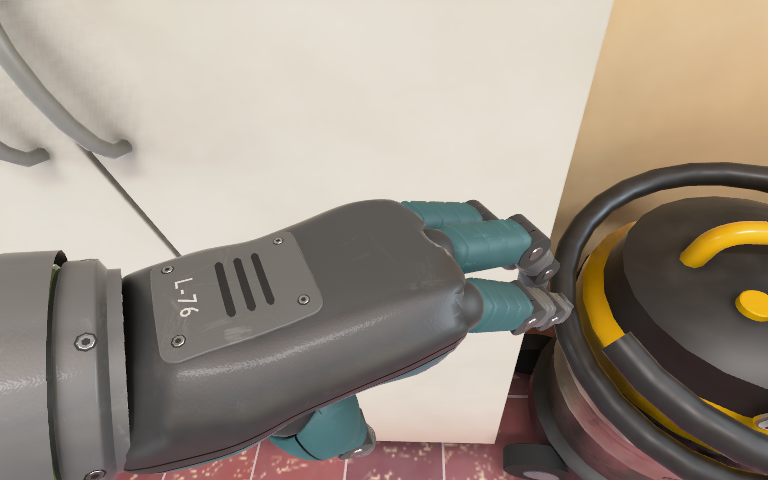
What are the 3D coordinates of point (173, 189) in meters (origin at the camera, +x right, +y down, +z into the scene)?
(-0.176, -0.042, 0.326)

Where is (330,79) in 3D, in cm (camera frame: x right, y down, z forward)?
(-3.4, -10.1, 24.5)

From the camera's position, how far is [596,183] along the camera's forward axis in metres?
0.79

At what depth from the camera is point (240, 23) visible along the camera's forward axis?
0.729ft

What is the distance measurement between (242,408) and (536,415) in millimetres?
856

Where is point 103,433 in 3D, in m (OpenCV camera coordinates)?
(-0.060, 0.042, 0.084)

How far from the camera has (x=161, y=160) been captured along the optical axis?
0.30m

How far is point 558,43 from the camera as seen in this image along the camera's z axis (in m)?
0.22

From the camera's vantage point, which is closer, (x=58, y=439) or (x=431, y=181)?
(x=58, y=439)

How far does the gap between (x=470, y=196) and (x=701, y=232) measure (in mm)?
356

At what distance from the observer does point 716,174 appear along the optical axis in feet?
1.86

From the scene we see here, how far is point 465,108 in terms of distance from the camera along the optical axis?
25.5 cm

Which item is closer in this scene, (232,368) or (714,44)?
(232,368)

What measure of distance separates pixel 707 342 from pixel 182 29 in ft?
1.79

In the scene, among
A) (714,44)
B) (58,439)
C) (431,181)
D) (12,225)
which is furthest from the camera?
(714,44)

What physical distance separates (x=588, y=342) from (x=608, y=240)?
0.579ft

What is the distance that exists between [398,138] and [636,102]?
1.918 feet

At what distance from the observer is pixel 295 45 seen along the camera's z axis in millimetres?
230

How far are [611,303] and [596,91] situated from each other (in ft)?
1.18

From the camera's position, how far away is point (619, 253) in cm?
51.6

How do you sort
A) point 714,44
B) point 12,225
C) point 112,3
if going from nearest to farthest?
point 112,3, point 12,225, point 714,44

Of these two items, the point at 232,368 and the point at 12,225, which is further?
the point at 12,225

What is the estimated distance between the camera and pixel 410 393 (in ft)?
2.20
